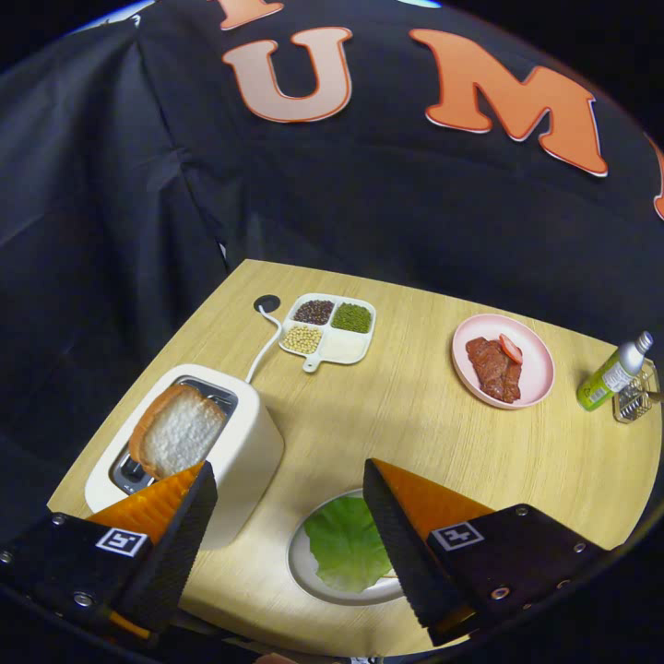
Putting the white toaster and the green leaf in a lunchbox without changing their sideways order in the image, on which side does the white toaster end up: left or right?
left

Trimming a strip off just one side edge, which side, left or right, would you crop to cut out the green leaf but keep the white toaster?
right

